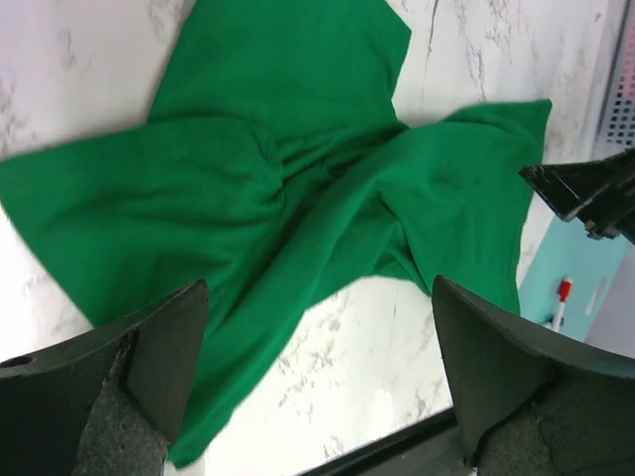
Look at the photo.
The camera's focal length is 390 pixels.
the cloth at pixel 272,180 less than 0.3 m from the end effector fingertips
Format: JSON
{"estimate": true}
